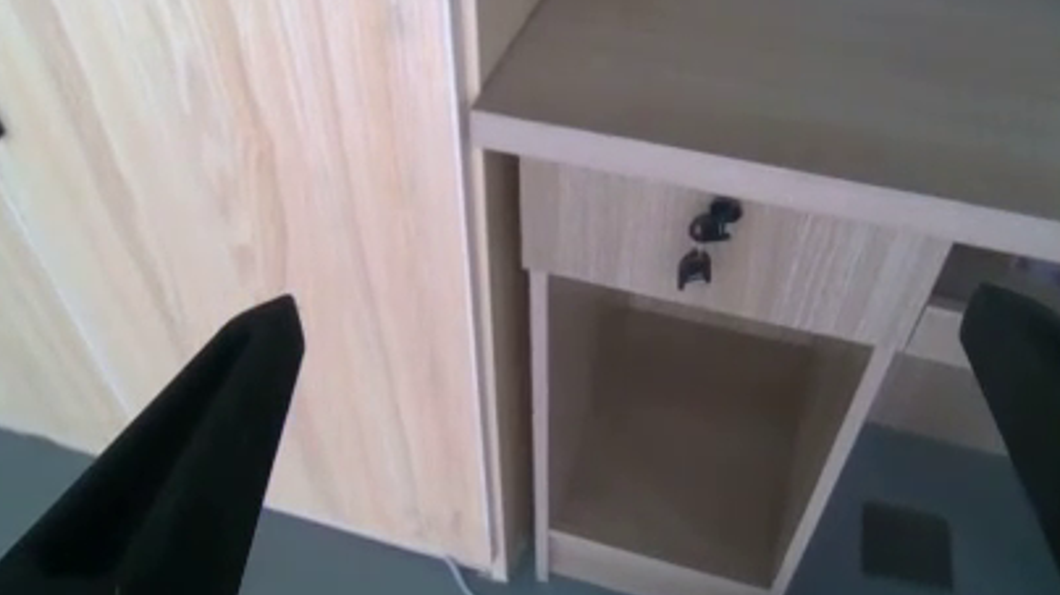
The span of the locked drawer at [830, 276] along its longest direction is 29 cm.
The camera sees the locked drawer at [830, 276] at a depth of 59 cm.
